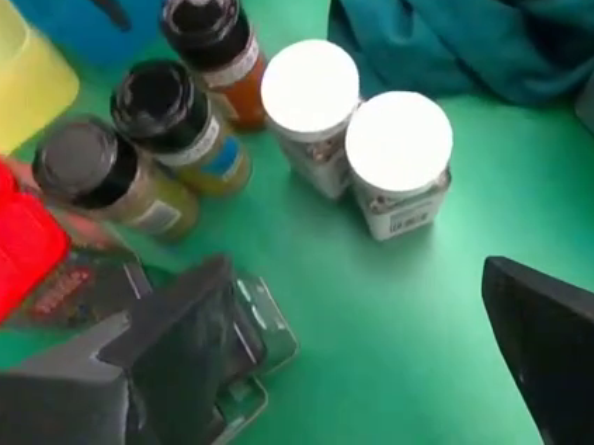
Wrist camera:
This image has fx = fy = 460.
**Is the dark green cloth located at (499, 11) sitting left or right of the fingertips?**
right

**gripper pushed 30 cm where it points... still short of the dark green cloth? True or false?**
false

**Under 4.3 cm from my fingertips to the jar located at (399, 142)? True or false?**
false

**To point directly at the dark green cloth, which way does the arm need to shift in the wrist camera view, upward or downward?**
up

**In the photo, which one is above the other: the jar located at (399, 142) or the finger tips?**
the jar located at (399, 142)

